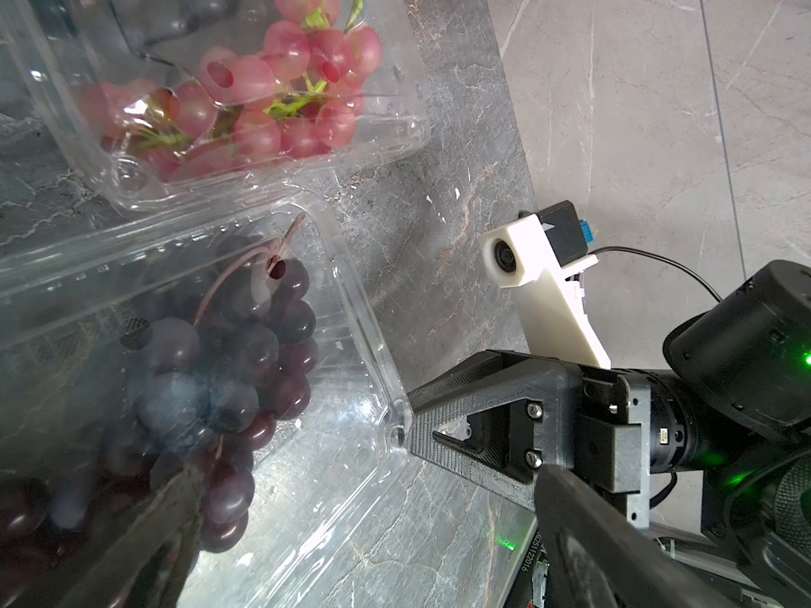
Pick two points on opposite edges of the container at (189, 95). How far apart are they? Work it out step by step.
Actual size ≈ 25.8 cm
Edge pixels: (38, 106), (424, 106)
Size in the image = 424 − 38 = 386 px
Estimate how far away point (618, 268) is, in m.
0.49
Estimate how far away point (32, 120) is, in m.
0.13
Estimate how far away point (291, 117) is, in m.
0.15
